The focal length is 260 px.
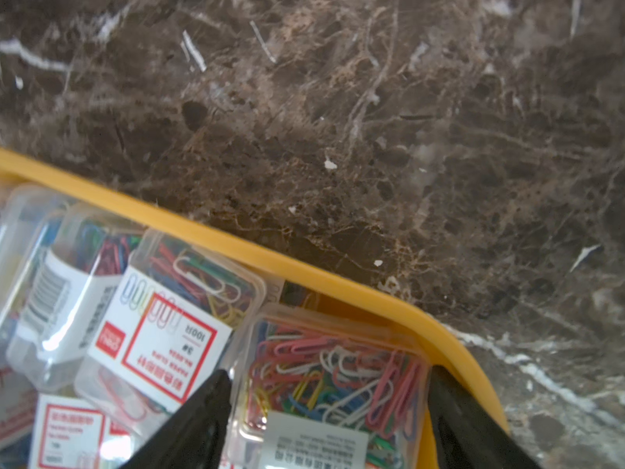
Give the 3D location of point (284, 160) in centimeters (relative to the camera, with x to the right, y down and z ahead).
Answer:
(-1.5, -3.9, 15.0)

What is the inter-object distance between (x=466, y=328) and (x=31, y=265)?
189mm

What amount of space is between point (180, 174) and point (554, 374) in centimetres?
22.6

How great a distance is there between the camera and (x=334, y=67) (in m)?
0.15

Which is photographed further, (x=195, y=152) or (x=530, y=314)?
(x=195, y=152)

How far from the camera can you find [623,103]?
12.1 centimetres

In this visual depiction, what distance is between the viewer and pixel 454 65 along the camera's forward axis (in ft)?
0.44

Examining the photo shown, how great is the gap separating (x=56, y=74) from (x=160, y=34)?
2.87 inches

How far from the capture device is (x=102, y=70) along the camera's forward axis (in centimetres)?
17.0

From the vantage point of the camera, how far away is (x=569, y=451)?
0.12m

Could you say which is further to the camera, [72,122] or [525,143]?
[72,122]

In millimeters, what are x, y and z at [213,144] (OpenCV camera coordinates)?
(-57, -49, 157)

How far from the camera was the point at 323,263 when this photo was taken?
14.5 centimetres

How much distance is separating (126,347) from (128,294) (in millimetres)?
17

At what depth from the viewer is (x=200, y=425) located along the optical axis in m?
0.08

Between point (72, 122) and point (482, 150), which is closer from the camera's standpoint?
point (482, 150)

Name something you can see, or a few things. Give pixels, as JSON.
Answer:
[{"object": "storage box", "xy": [239, 248]}]

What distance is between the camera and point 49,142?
0.576 feet
